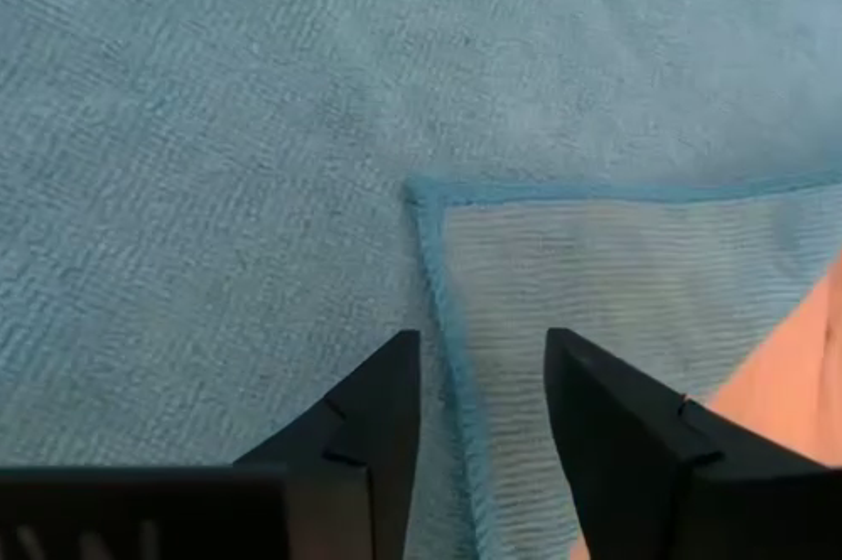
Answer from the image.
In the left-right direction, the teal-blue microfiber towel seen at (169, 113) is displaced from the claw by 60 millimeters left.
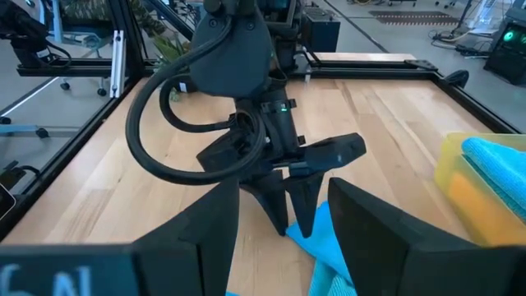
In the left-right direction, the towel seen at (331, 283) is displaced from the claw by 56 millimeters right.
